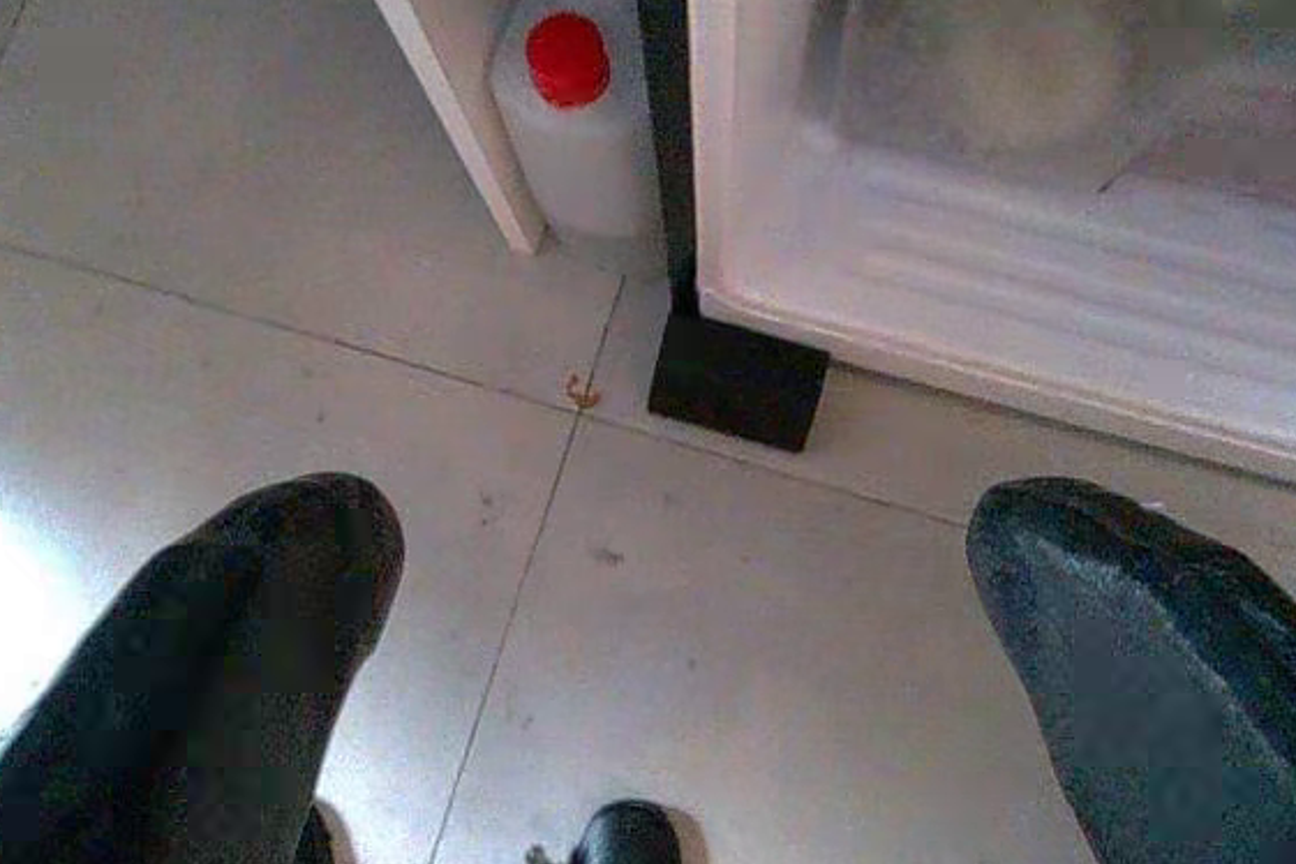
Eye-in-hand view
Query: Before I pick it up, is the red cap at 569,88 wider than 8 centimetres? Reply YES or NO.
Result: NO
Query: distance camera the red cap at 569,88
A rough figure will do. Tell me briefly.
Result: From the lens, the red cap at 569,88 is about 18 inches away.
